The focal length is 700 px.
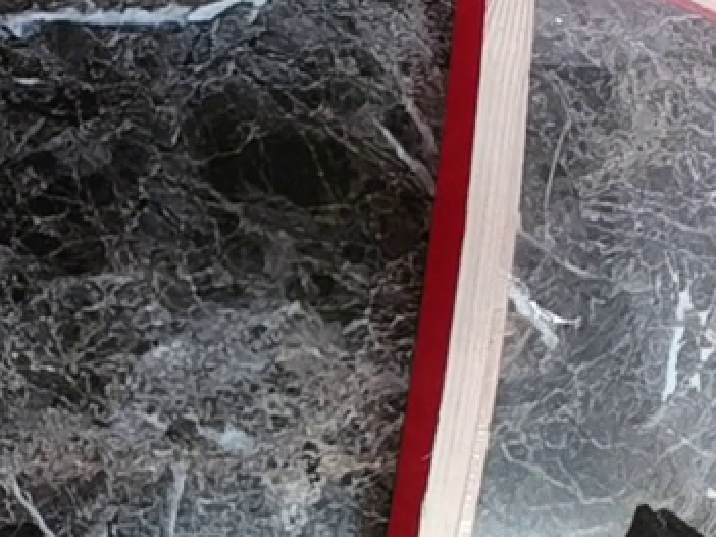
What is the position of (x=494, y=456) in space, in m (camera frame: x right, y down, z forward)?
(0.041, 0.056, 0.202)

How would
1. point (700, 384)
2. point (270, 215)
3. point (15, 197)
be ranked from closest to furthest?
point (15, 197)
point (270, 215)
point (700, 384)

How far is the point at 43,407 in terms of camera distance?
160 millimetres

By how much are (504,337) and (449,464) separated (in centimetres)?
4.2

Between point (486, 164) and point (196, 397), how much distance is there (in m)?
0.096

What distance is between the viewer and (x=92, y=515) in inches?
6.46

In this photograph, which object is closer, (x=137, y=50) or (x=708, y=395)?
(x=137, y=50)

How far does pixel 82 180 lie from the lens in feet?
0.530

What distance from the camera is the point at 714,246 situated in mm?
233

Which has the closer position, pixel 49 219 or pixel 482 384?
pixel 49 219

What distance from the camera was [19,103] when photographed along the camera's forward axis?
0.155 m

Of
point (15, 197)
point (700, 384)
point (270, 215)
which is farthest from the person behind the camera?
point (700, 384)

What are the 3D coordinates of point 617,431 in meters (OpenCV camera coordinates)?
(0.086, 0.055, 0.219)

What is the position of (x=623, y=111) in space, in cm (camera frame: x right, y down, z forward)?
(8.8, -5.0, 21.7)

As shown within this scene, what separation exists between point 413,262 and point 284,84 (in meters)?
0.059

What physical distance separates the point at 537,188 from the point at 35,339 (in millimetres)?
146

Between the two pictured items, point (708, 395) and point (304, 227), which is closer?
point (304, 227)

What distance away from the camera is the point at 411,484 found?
0.185 meters

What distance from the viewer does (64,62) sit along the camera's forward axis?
0.159 metres

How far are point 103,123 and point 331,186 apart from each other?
2.41 inches

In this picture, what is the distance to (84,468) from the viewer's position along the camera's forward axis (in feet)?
0.536

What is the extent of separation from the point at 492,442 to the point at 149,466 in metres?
0.098

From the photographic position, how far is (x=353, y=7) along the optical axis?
184 mm
